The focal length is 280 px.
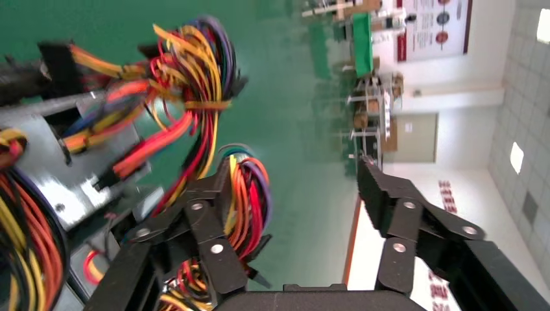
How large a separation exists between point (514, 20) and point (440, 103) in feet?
5.342

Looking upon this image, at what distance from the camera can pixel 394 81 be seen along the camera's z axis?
5.109 metres

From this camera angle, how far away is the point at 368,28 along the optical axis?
4.068 meters

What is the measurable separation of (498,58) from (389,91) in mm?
1988

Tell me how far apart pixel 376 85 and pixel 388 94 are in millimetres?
283

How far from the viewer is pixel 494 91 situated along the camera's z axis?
506.3 centimetres

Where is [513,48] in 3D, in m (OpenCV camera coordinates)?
(3.936, -1.824, 4.658)

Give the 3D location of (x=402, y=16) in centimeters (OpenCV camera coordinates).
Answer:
(193.1, -218.1, 430.5)

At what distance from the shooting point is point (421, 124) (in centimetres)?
570.3

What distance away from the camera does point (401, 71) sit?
5.430m

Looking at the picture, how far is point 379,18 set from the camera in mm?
4339

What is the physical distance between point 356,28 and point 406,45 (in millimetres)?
1638

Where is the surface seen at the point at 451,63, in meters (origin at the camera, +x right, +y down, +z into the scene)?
(3.219, -1.754, 5.154)

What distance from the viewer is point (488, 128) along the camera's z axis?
17.843 feet

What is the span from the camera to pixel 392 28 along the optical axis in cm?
440.8

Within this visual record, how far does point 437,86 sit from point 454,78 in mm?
305

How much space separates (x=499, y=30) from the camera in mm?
4743

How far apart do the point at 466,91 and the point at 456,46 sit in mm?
852
